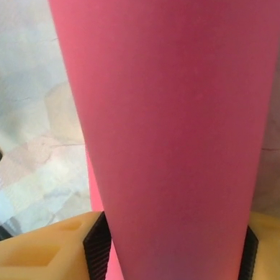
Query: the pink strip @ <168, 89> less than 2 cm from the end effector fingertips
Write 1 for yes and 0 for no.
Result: 0
